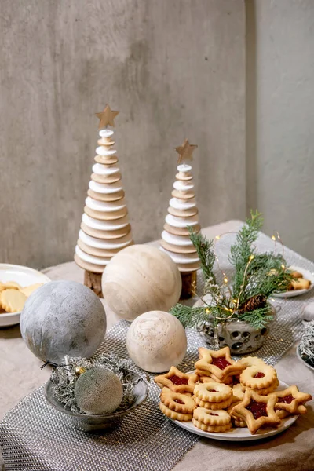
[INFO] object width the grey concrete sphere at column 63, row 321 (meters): 0.13
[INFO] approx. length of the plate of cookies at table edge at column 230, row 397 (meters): 0.20
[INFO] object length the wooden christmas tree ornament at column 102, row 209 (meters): 0.33
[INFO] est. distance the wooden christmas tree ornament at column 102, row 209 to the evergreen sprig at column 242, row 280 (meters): 0.30
